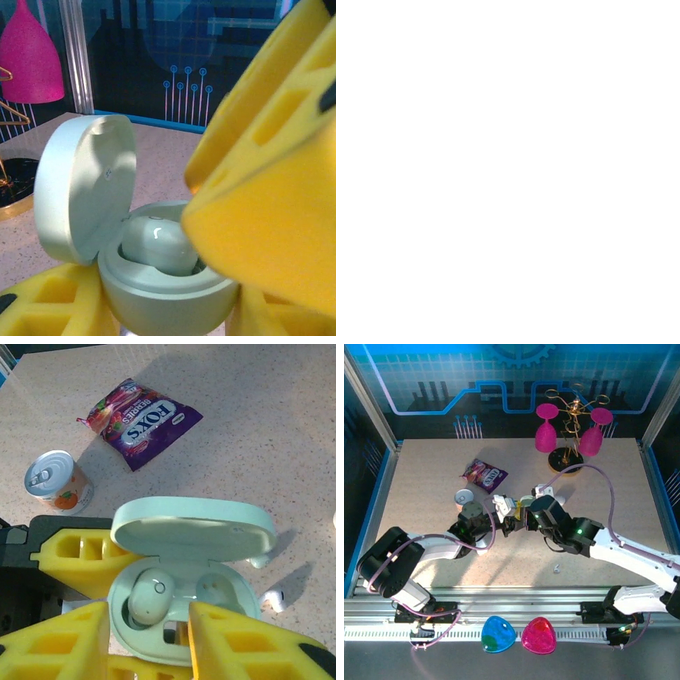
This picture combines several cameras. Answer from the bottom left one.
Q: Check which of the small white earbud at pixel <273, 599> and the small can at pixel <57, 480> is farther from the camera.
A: small can
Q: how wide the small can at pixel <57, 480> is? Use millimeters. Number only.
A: 66
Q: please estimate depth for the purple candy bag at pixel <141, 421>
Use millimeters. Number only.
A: 400
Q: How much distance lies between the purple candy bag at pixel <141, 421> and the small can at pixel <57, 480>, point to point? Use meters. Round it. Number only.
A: 0.15
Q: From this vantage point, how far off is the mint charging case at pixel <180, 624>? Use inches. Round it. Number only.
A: 4
